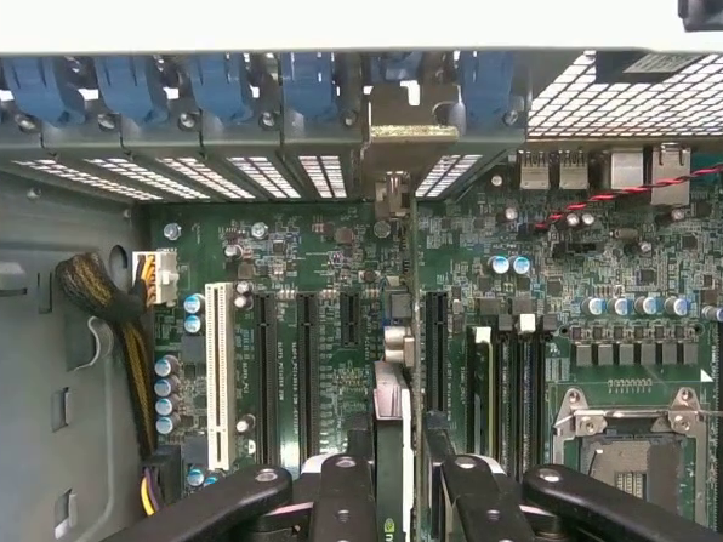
Prompt: Which object, the vented slot covers at pixel (255, 175) or the blue slot latches at pixel (311, 81), has more distance to the camera? Format: JSON
Response: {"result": "vented slot covers"}

Prompt: Is pixel (7, 199) in front of pixel (101, 87), as seen from the camera? Format: JSON
Response: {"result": false}

Prompt: Camera-to-pixel (317, 93) range? Answer in cm. Format: JSON
Response: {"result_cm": 10.9}

Prompt: How much further from the lens than pixel (516, 103) is pixel (491, 386)? Answer in cm. Format: JSON
Response: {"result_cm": 10.4}

Prompt: How far off is pixel (262, 427) from whoever took this picture? Answer in cm. Format: JSON
Response: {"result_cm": 22.7}

Prompt: Work out how far pixel (174, 440) is from the camera's viewpoint. Answer in cm. Format: JSON
Response: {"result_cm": 22.8}

